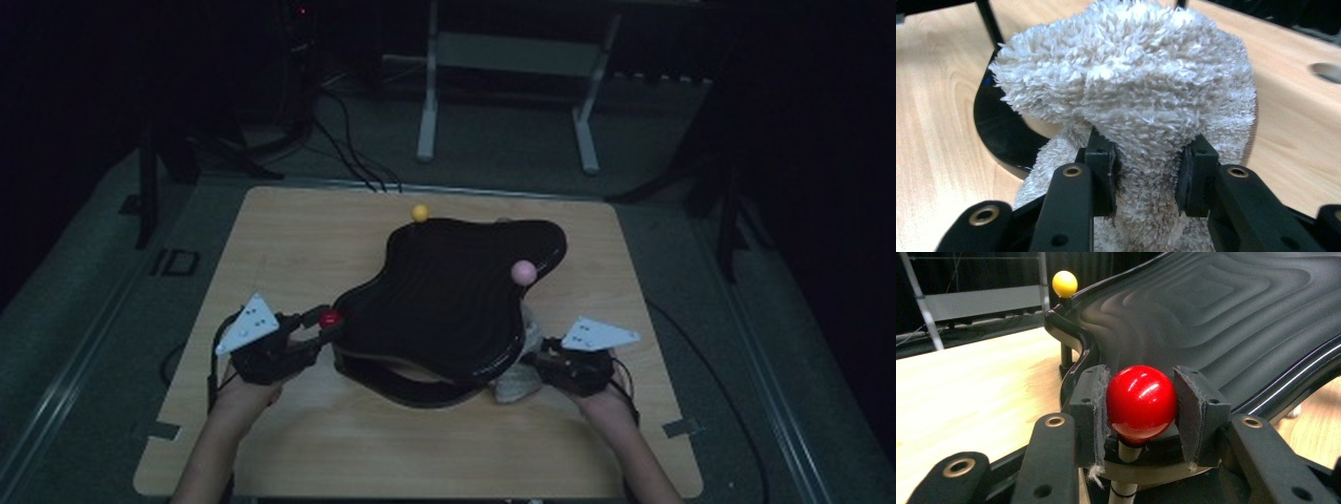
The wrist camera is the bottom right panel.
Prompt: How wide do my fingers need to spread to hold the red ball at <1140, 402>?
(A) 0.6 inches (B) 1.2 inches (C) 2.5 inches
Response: (B) 1.2 inches

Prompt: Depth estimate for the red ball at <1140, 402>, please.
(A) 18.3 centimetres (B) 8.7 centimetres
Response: (B) 8.7 centimetres

